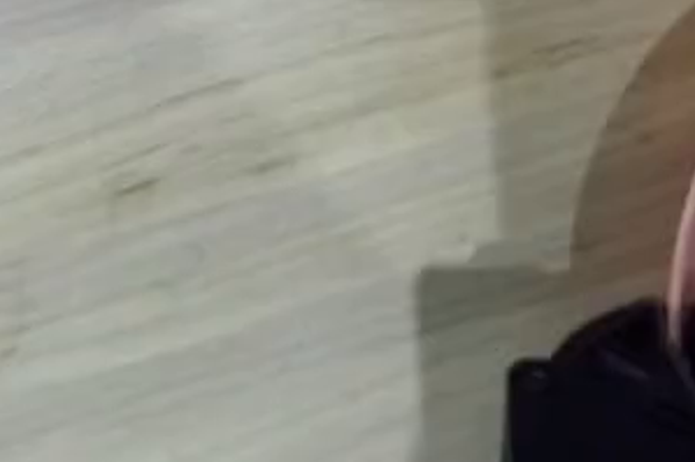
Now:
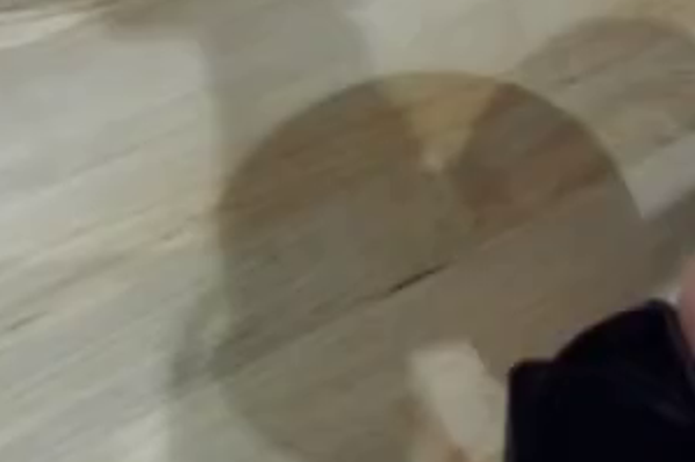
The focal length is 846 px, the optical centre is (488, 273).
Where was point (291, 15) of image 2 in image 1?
out of view
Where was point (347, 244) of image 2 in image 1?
out of view
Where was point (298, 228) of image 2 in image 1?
[689, 97]
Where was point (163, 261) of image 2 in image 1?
[484, 110]
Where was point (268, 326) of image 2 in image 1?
[611, 240]
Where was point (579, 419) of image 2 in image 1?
on the gripper
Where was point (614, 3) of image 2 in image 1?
out of view
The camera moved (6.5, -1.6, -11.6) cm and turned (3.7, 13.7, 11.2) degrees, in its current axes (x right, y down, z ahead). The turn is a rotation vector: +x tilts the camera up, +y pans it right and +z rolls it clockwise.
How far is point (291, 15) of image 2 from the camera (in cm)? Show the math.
In image 1: out of view, so can't triangulate
Depth by eye ~ 32.1 cm
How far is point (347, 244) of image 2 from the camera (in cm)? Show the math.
In image 1: out of view, so can't triangulate
Depth by eye ~ 34.1 cm
